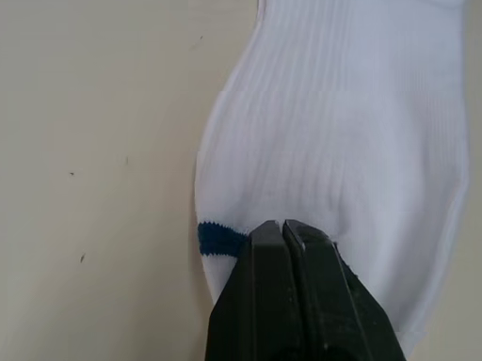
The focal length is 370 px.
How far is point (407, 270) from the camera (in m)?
0.098
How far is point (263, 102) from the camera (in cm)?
11.8
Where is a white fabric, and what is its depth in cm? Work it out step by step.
Position in the image: (337, 131)
Endpoints: (216, 102), (467, 169)
Size in pixels = sqrt((467 - 216)**2 + (169 - 102)**2) = 260 px
True size ~ 8.3 cm
Depth = focal length * true size / size in pixels = 370 * 8.3 / 260 = 11.8 cm
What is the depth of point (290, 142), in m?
0.112
